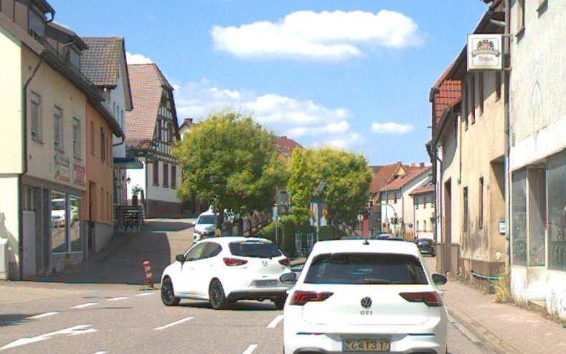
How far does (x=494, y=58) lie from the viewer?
2390cm

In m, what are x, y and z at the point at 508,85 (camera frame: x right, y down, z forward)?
(4.72, -1.82, 24.01)

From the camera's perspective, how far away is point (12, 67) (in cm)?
3687

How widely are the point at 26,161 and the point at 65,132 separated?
7534 mm

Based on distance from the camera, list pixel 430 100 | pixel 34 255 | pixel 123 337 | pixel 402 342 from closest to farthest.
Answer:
pixel 402 342
pixel 123 337
pixel 34 255
pixel 430 100

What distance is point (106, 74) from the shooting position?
6622 centimetres

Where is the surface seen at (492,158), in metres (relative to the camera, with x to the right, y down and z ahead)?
(4.93, -0.43, 27.03)

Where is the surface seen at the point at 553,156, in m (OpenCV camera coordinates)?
(4.47, -0.34, 18.87)

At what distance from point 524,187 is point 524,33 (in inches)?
113

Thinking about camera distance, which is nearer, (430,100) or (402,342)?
(402,342)

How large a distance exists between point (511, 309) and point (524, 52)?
15.8 feet

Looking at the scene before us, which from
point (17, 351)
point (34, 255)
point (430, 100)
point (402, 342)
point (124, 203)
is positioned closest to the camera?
point (402, 342)

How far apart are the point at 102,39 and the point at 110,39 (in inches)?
17.4

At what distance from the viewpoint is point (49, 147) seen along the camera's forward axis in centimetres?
4117

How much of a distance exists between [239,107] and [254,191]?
4.11 m

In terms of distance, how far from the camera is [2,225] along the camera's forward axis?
36.7 m

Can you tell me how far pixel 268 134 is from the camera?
57583mm

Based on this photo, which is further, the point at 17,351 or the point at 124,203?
the point at 124,203

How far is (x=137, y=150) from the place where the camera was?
8048 cm

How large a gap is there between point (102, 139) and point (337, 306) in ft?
147

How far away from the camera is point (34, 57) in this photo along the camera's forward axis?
3881 centimetres

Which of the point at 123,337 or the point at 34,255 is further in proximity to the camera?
the point at 34,255

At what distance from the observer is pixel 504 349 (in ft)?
48.3
